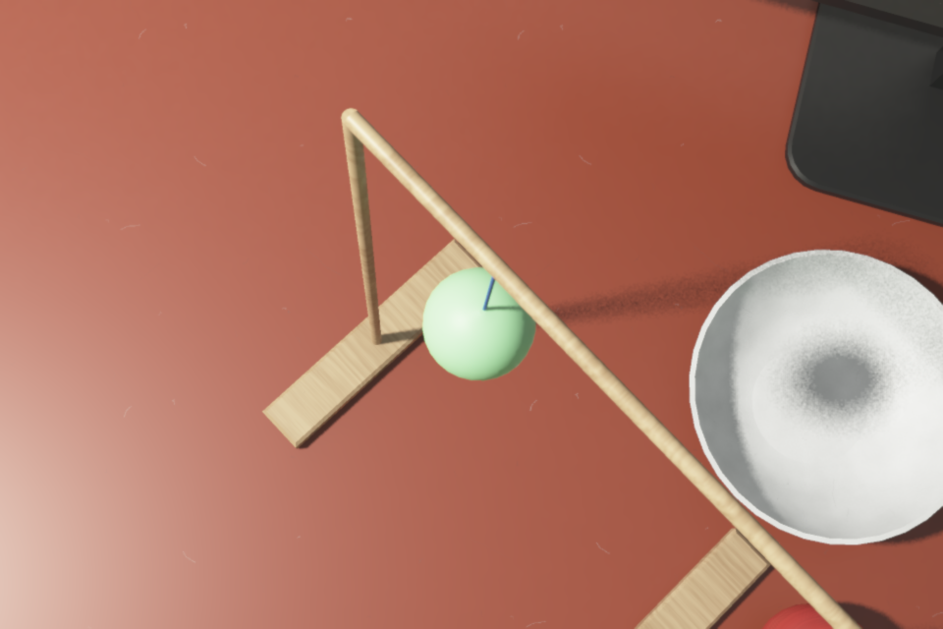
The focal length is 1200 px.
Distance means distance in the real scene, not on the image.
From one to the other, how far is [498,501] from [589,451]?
0.07m

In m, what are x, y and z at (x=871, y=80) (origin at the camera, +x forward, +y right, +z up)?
(0.796, 0.265, 0.155)

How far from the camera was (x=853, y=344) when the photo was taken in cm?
75.9

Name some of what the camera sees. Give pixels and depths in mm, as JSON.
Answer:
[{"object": "ball", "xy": [475, 329], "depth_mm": 433}]

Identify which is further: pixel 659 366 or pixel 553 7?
pixel 553 7

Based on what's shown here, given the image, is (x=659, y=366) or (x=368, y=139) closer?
(x=368, y=139)

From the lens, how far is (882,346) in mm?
753

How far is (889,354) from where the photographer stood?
752mm

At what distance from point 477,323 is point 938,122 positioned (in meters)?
0.49

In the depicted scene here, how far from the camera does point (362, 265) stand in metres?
0.56

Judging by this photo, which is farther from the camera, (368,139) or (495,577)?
(495,577)

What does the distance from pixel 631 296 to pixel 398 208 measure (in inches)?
6.25

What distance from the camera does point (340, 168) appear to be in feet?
2.54

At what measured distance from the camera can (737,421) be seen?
0.74 meters

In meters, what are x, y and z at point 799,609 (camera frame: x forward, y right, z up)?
(0.685, 0.187, -0.169)

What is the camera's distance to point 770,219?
0.78 metres

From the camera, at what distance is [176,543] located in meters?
0.72

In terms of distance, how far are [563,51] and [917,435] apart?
0.33 meters
